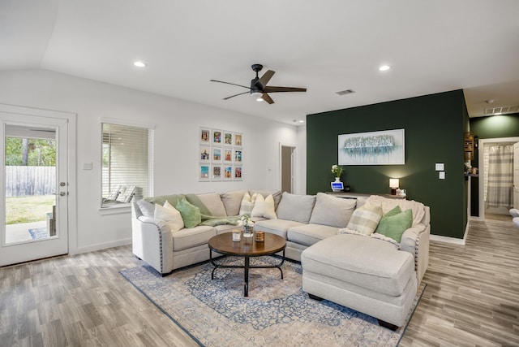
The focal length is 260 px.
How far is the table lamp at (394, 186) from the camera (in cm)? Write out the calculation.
Endpoints: (394, 178), (394, 195)
Physical size: about 33.8 cm
Size in the image = 195 - 178 = 17 px
Depth = focal length * physical size / size in the image = 260 * 33.8 / 17 = 516.9 cm
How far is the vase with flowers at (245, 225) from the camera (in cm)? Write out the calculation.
Endpoints: (243, 214), (251, 237)
Physical size: about 29.5 cm
Size in the image = sqrt((251 - 243)^2 + (237 - 214)^2) = 24 px
Depth = focal length * physical size / size in the image = 260 * 29.5 / 24 = 319.6 cm
